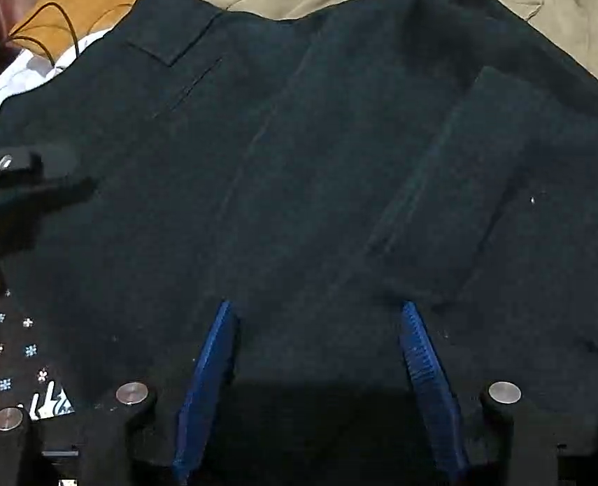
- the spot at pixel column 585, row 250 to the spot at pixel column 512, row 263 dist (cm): 2.6
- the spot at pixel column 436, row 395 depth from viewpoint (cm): 8.2
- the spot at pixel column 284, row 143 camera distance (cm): 16.1
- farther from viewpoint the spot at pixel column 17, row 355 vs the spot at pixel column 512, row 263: spot at pixel column 17, row 355
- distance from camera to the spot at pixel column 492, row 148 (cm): 13.2
